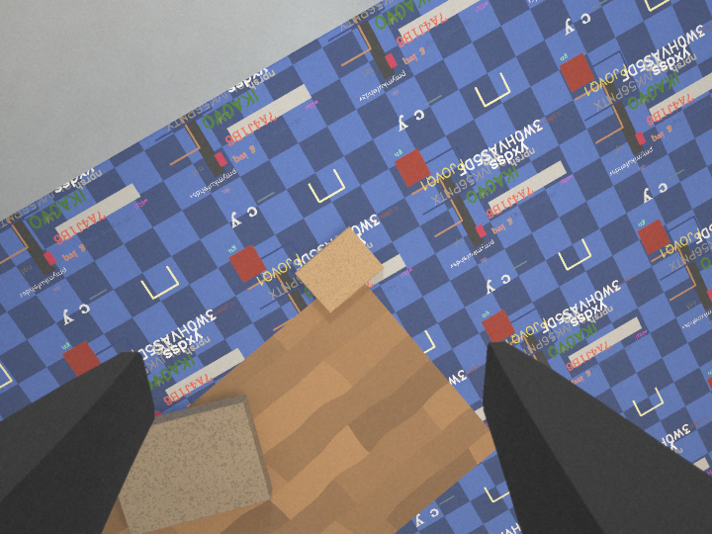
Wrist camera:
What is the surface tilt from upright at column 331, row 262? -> 90°
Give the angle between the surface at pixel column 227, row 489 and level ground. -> 0°
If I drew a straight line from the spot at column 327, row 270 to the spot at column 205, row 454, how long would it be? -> 18.7 cm
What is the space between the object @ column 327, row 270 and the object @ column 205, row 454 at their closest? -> 10.3 cm
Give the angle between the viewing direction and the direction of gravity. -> 9°
